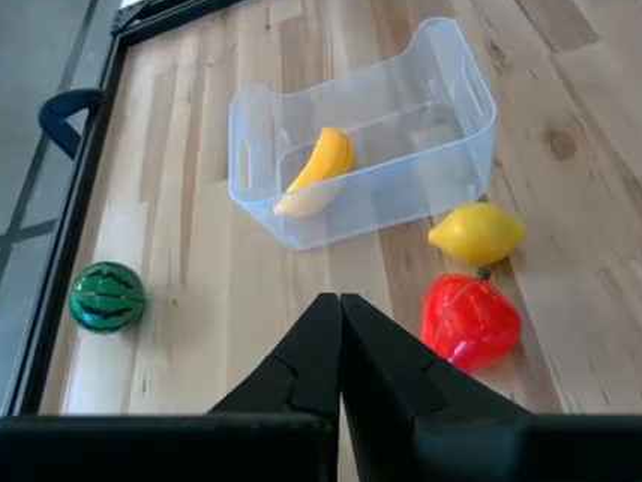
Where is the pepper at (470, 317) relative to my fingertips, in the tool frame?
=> right by 9 cm, down by 9 cm and forward by 16 cm
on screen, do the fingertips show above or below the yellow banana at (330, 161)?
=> below
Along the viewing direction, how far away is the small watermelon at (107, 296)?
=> about 40 cm
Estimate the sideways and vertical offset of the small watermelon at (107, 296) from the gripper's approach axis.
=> left by 17 cm and down by 13 cm
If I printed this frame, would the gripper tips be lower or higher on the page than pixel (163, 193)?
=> lower
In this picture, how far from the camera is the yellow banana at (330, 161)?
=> about 41 cm
